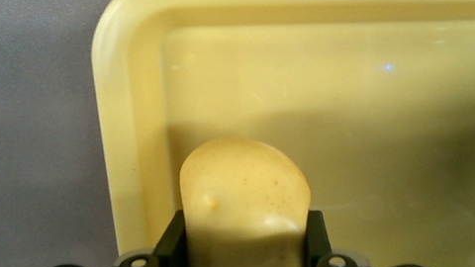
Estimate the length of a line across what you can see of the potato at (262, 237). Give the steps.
Physical span ≈ 4.2 cm
Opposite edges: (187, 237), (304, 237)
Span in pixels = 304 − 187 = 117 px
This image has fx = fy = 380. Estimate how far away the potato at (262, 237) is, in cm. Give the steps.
Depth = focal length × physical span / span in pixels = 380 × 4.2 / 117 = 13.6 cm
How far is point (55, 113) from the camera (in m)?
0.190
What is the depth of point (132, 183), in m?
0.186
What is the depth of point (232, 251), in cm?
13.3
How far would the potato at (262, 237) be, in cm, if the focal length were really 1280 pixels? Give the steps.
Depth = focal length × physical span / span in pixels = 1280 × 4.2 / 117 = 45.9 cm
